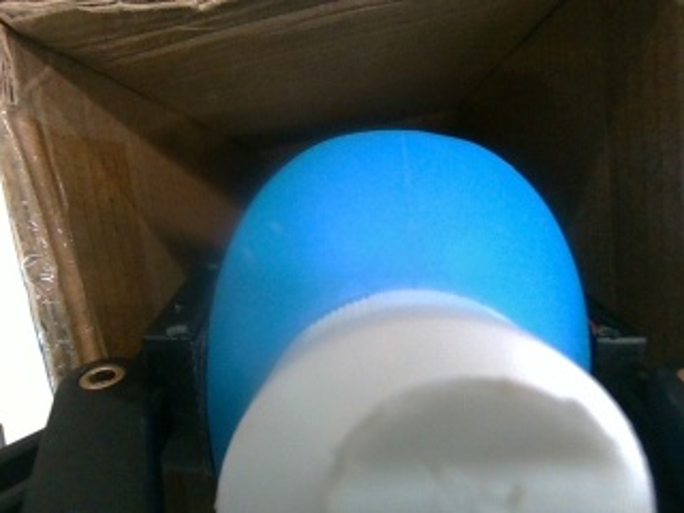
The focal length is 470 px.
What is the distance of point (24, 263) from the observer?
0.212 ft

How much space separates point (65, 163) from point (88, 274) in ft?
0.059

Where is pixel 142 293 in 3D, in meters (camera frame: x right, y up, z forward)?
(-0.037, -0.007, 0.084)

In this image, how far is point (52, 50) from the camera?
2.69 inches

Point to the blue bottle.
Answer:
[400,246]

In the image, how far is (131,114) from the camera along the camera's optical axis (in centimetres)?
9.3

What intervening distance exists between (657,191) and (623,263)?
1.4 cm

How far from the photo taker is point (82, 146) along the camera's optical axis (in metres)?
0.075

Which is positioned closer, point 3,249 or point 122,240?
point 122,240

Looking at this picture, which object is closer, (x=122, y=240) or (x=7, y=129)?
(x=7, y=129)

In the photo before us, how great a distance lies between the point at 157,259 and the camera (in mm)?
91

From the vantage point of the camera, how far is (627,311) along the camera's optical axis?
0.266 ft

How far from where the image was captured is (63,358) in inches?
2.55

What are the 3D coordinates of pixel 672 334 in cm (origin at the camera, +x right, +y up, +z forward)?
(5.0, -1.2, 7.1)

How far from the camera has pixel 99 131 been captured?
8.1 cm

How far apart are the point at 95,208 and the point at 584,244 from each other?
0.093 m

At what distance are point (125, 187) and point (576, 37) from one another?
93mm

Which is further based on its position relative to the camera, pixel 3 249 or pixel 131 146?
pixel 3 249
